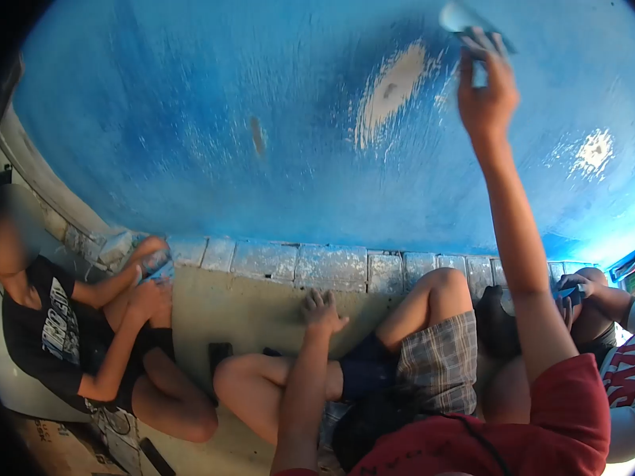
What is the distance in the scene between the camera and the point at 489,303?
54.3cm

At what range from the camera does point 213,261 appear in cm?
75.5

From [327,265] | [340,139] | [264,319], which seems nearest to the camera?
[340,139]

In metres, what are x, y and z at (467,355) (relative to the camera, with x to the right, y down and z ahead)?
(0.327, 0.263, 0.419)

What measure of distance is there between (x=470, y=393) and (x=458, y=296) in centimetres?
24.1

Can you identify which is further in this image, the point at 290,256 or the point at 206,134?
the point at 290,256

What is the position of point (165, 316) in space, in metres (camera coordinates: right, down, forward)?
(-0.469, 0.234, 0.612)

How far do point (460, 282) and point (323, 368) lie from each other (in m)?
0.382

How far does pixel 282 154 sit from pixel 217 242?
47.0cm

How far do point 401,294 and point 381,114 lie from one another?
1.651 feet

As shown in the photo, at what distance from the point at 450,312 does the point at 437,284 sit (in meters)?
0.083

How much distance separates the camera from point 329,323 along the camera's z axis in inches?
19.79

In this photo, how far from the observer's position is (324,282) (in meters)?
0.699

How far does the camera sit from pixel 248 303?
25.96 inches

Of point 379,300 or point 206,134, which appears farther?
point 379,300

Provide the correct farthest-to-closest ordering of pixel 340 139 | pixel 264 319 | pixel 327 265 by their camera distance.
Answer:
pixel 327 265, pixel 264 319, pixel 340 139

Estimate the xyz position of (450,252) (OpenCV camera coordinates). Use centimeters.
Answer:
(42.1, 4.5, 69.3)

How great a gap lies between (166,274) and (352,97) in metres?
0.590

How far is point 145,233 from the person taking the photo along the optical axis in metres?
0.851

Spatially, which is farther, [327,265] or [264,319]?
[327,265]

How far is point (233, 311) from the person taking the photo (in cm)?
65.0

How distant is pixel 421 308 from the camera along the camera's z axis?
526 mm

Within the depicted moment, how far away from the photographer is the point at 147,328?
1.966 ft
